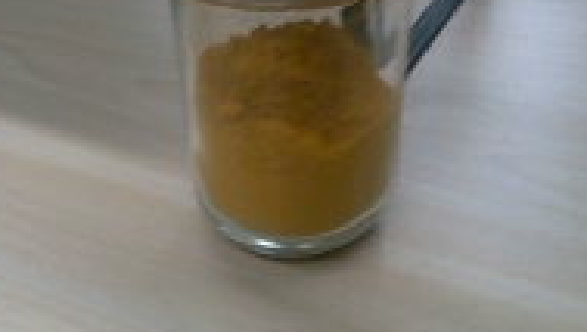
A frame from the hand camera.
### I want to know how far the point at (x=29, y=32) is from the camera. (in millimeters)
About 378 millimeters.

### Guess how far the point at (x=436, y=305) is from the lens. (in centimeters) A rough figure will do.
About 21 centimeters.

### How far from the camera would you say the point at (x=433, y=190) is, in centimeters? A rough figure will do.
About 26 centimeters.

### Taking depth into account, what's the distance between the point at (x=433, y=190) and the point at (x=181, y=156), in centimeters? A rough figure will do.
About 10 centimeters.

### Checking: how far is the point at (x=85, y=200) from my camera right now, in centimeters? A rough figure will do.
About 25 centimeters.

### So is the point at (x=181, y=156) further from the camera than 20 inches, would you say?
No.

